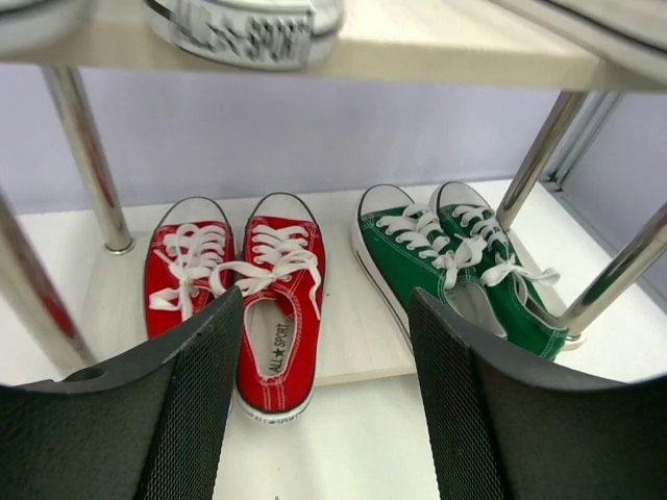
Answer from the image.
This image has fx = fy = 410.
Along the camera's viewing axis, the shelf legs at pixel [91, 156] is 14.0 in out.
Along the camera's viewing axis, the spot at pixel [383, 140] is 25.0 in out.
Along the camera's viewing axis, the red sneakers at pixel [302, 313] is 13.4 in out.
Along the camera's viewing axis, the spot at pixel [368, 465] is 14.7 in out.
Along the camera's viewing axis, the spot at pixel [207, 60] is 5.7 in out.
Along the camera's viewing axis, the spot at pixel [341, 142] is 24.2 in out.
